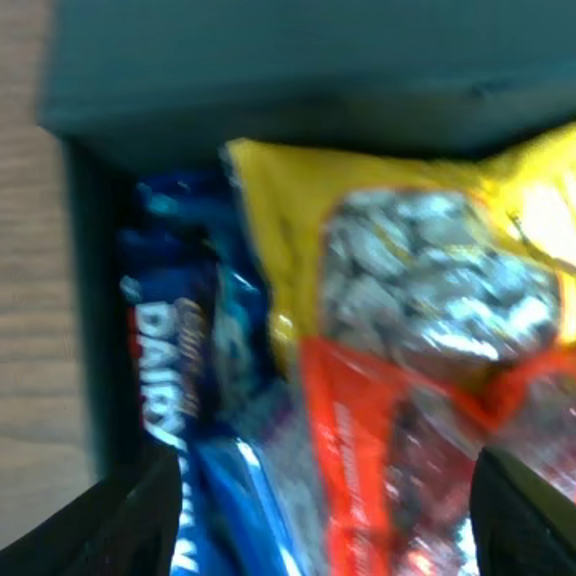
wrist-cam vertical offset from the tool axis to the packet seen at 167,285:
Up: 0.6 cm
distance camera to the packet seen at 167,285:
15.1 cm
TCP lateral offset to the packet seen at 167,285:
Left: 4.5 cm
